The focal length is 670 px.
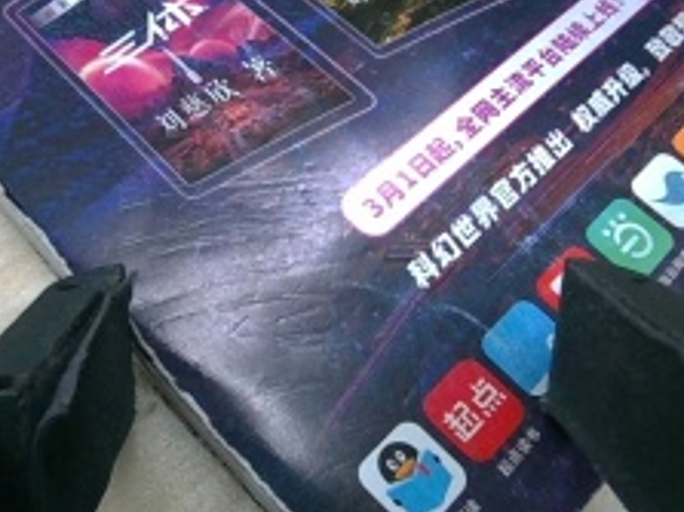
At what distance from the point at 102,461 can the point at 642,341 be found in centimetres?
6.3

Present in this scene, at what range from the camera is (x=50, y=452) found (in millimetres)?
63

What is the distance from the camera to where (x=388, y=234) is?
4.07 inches

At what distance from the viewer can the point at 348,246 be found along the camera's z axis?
0.102 m

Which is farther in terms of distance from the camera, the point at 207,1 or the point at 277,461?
the point at 207,1

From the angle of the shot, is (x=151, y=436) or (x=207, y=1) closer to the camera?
(x=151, y=436)

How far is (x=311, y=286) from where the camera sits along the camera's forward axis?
98 millimetres

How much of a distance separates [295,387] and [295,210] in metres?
0.028

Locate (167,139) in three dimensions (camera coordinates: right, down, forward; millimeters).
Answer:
(-28, -19, 106)

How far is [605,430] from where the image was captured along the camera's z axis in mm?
82

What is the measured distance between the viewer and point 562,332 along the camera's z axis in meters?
0.092

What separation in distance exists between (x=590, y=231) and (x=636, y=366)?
0.037 metres

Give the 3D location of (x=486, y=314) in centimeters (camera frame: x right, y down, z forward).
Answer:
(2.1, 0.9, 10.0)

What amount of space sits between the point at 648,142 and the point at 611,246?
0.082 ft

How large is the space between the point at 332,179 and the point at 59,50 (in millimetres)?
61

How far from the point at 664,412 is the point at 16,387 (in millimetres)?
65

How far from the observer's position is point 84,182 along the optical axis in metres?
0.101

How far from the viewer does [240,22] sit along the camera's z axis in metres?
0.121

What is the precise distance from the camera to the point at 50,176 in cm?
10.3

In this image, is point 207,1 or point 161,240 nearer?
point 161,240

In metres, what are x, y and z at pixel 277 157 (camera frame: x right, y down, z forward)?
(-0.011, -0.016, 0.107)
